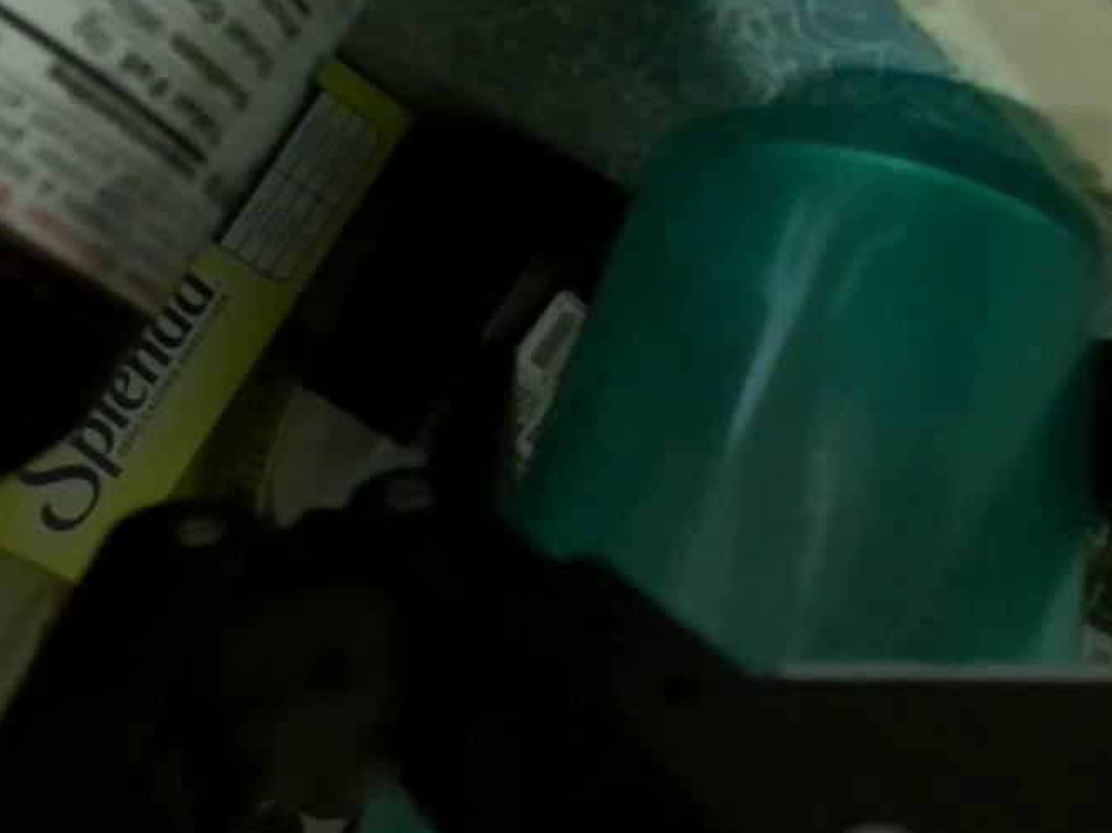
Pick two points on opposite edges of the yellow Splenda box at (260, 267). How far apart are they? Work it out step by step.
Real size ≈ 15.5 cm
Edge pixels: (16, 554), (399, 104)
Size in the image = √((399 - 16)² + (554 - 104)²) = 591 px
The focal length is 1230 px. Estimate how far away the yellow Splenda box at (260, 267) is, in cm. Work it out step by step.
Distance from the camera = focal length × real size / size in the image = 1230 × 15.5 / 591 = 32.3 cm
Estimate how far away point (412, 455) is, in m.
0.281
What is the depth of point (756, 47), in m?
0.182
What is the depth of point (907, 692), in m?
0.094
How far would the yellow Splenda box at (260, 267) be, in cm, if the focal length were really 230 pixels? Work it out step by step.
Distance from the camera = focal length × real size / size in the image = 230 × 15.5 / 591 = 6.0 cm
